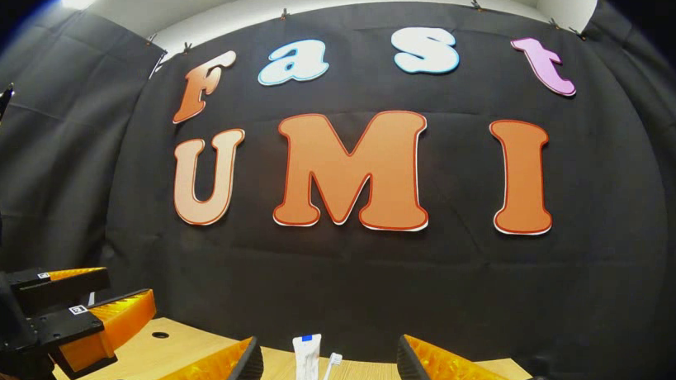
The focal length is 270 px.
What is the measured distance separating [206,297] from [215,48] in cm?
101.2

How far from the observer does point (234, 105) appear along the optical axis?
0.713 m

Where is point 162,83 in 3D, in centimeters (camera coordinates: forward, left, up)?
(85.4, 73.1, 55.6)

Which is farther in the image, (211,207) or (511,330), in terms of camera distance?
(211,207)

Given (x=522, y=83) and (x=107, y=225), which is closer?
(x=522, y=83)

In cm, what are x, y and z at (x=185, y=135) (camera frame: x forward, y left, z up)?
(74.6, 49.4, 22.1)

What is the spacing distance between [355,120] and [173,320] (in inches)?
35.48

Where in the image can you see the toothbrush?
(328, 377)

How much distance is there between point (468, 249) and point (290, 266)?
40.4cm

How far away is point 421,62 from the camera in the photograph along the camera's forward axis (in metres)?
0.593

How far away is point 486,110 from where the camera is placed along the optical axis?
0.529 meters

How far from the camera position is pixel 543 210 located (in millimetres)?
459

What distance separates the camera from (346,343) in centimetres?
52.0

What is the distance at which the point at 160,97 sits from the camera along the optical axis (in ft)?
2.733

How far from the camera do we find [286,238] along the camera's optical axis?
1.952 ft

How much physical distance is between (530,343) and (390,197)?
556mm

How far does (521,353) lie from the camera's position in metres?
0.406

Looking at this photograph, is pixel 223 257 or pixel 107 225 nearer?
pixel 223 257
